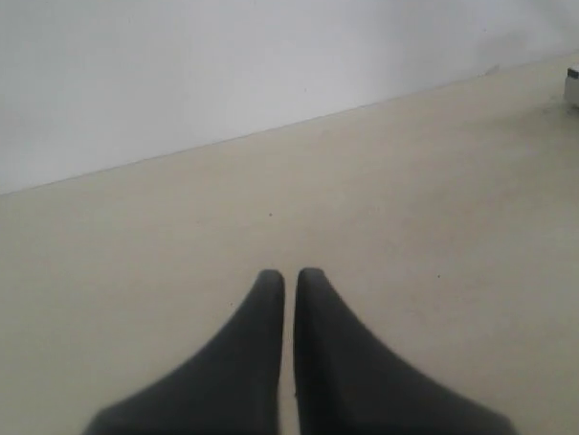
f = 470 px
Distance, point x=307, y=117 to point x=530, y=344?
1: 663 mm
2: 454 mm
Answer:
2
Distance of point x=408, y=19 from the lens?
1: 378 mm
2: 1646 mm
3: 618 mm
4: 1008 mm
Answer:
3
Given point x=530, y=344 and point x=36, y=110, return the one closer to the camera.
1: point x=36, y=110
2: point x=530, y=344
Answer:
2
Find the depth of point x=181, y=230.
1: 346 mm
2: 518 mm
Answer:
2
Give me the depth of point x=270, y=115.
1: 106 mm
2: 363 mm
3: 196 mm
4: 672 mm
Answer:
4
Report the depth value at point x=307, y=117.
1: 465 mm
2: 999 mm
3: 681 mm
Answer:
3
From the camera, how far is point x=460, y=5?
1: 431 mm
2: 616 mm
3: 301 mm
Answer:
2
